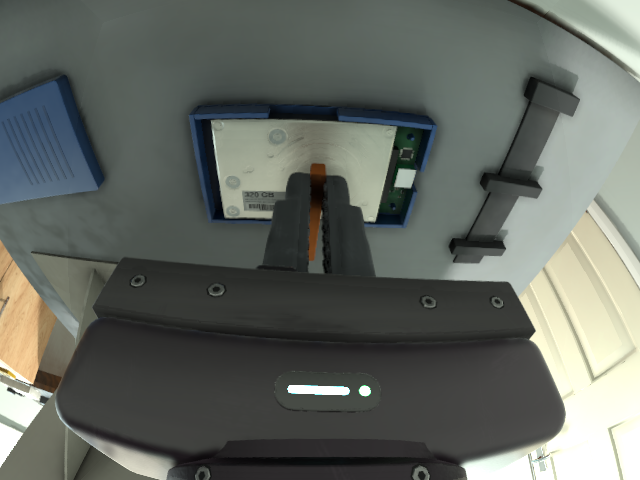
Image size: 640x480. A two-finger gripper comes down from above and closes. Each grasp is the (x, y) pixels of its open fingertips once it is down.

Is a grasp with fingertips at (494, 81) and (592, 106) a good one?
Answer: Yes

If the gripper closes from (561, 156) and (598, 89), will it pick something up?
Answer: No

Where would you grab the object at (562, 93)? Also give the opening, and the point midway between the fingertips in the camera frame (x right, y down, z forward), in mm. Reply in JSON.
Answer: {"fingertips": [[540, 119], [559, 69]], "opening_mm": 37, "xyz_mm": [143, -91, 150]}

